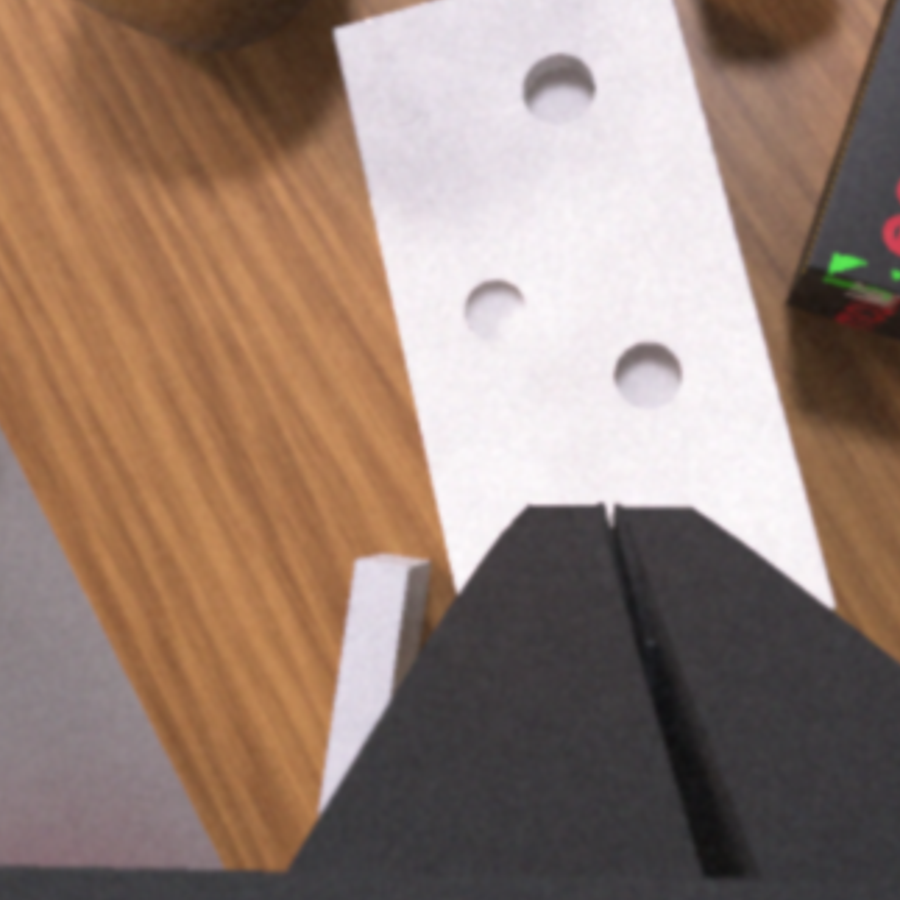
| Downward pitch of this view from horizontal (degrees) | 79 |
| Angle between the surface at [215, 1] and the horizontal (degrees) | 84 |
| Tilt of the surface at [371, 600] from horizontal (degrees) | 0 |
